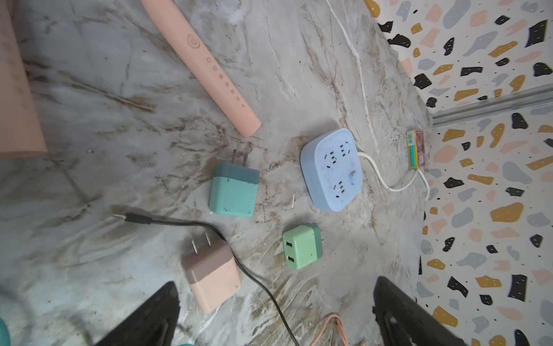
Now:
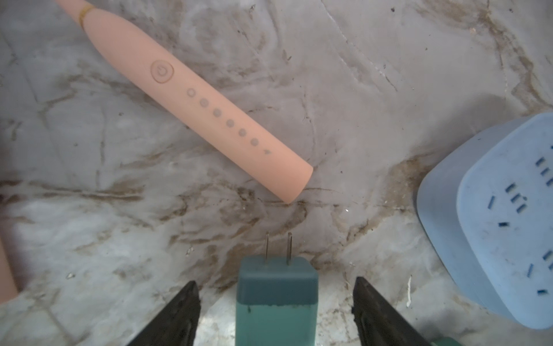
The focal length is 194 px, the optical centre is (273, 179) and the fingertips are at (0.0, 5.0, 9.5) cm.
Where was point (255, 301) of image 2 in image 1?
[230, 176]
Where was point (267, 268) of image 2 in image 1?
[234, 164]
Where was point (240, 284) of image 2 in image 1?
[222, 167]
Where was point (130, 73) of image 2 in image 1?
[170, 34]
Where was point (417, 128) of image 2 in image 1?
[304, 122]
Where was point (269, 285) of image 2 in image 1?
[237, 171]
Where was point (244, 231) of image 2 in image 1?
[217, 151]
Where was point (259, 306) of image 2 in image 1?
[233, 179]
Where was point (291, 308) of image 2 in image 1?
[247, 183]
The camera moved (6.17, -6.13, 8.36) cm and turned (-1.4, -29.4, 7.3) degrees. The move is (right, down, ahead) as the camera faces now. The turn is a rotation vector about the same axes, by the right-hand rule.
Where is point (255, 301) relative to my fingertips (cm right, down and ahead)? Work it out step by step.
In image 1: (230, 176)
Lens distortion: small
Corrected for the turn = (230, 176) rotated by (1.4, 29.4, -7.3) degrees = (331, 170)
Disparity in y = 170 − 301 = -131 px
Pixels from centre = 170 − 179 = -9 px
Depth = (focal length × move down − pixels from centre × move ahead) / disparity = (194 × (-6.13) − (-9) × 8.36) / (-131) = (-1189.22 − (-75.24)) / (-131) = -1113.98 / (-131) = 8.5 cm
Right of the camera ≈ -0.8 cm
Down from the camera ≈ 4.9 cm
From the fingertips = (right, down, depth) − fingertips = (-0.8, 4.9, 8.5) − (0.0, 5.0, 9.5) = (-0.8, -0.1, -1.0) cm
Between the fingers? yes
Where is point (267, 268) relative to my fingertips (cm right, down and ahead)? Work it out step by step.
In image 1: (234, 164)
Lens distortion: small
Corrected for the turn = (234, 164) rotated by (1.4, 29.4, -7.3) degrees = (334, 157)
Disparity in y = 157 − 268 = -111 px
Pixels from centre = 157 − 179 = -22 px
Depth = (focal length × move down − pixels from centre × move ahead) / disparity = (194 × (-6.13) − (-22) × 8.36) / (-111) = (-1189.22 − (-183.92)) / (-111) = -1005.3 / (-111) = 9.1 cm
Right of the camera ≈ -0.3 cm
Down from the camera ≈ 3.9 cm
From the fingertips = (right, down, depth) − fingertips = (-0.3, 3.9, 9.1) − (0.0, 5.0, 9.5) = (-0.3, -1.1, -0.4) cm
Between the fingers? maybe
